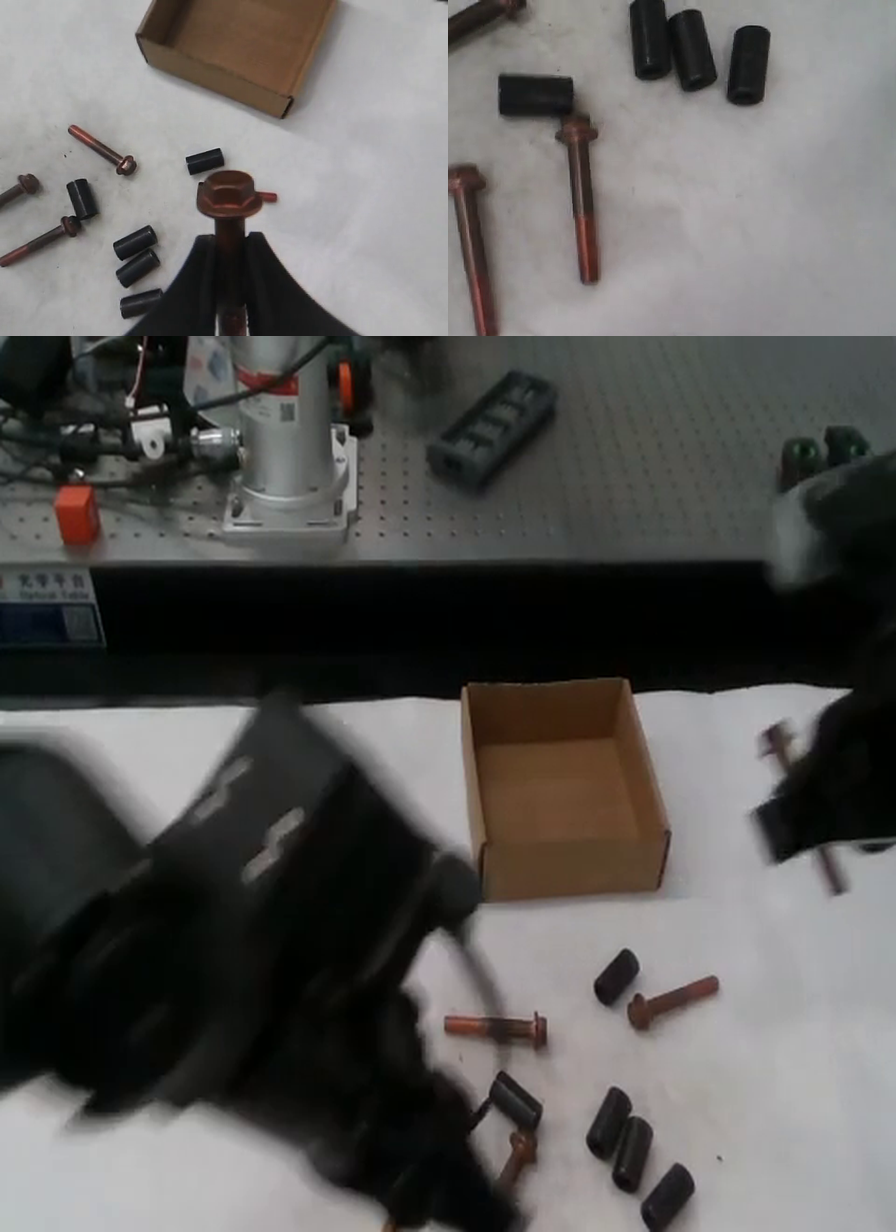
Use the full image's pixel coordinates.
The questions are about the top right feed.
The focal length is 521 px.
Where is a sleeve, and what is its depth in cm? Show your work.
Location: (536, 95)
Endpoints: (498, 94), (573, 94)
Apparent span = 573 - 498 = 75 px
Real span ≈ 3.3 cm
Distance = focal length · real span / apparent span = 521 · 3.3 / 75 = 22.9 cm
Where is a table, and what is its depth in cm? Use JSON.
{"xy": [813, 265], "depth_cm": 25.5}
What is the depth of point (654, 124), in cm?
25.3
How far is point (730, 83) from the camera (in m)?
0.25
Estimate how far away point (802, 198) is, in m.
0.26
